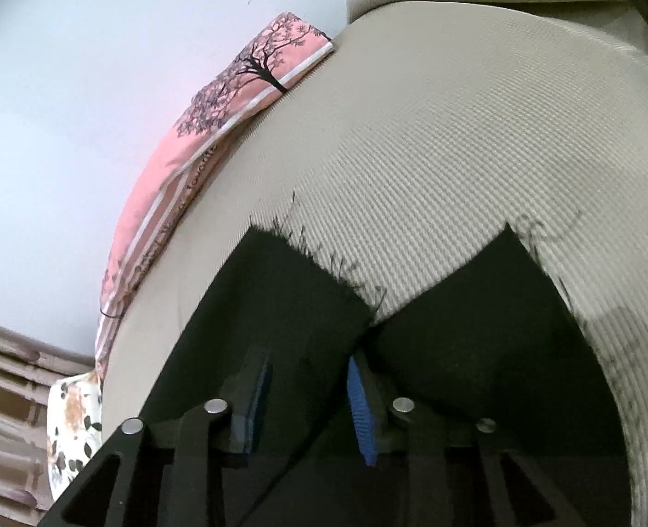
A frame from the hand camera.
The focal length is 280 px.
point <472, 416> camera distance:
84 mm
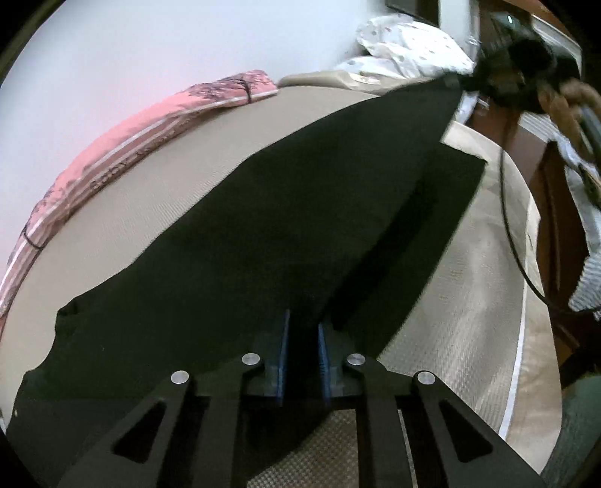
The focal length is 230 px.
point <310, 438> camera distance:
98 mm
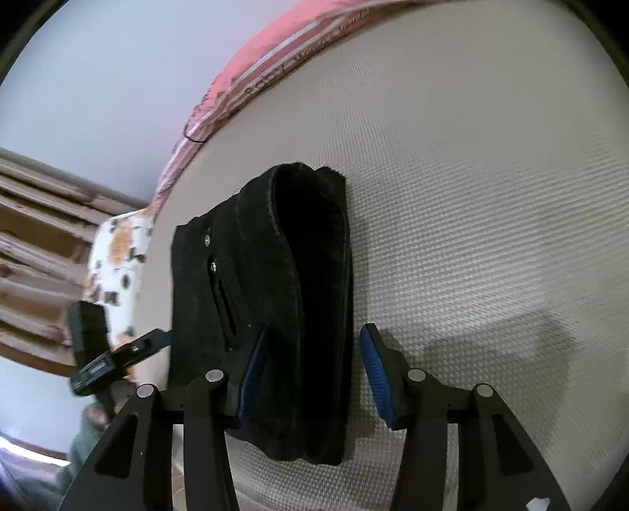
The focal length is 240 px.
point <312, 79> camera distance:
255 mm
